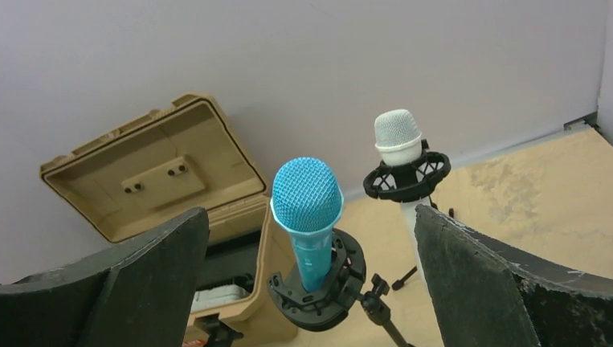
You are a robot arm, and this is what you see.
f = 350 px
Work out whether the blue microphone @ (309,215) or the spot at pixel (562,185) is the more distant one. the spot at pixel (562,185)
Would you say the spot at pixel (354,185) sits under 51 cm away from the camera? no
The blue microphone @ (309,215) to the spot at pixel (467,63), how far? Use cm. 55.8 cm
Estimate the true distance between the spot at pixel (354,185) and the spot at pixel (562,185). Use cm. 41.5 cm
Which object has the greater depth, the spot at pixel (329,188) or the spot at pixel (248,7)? the spot at pixel (248,7)
